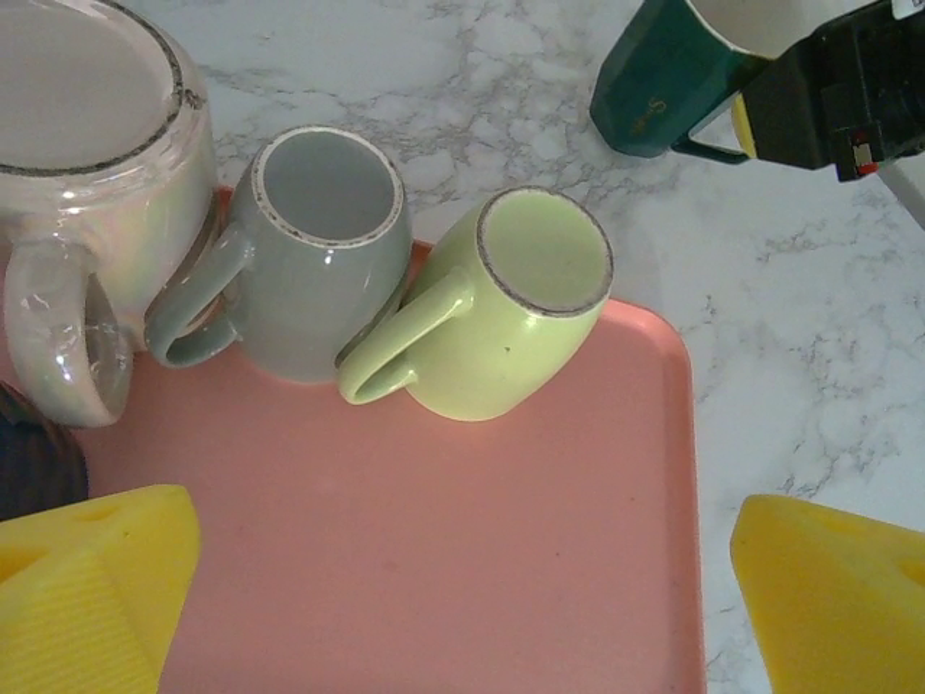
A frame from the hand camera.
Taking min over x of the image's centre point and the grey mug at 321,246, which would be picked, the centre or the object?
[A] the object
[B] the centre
A
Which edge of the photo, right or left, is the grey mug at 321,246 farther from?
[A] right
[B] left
A
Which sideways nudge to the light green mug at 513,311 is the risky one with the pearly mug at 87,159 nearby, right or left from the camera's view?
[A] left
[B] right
A
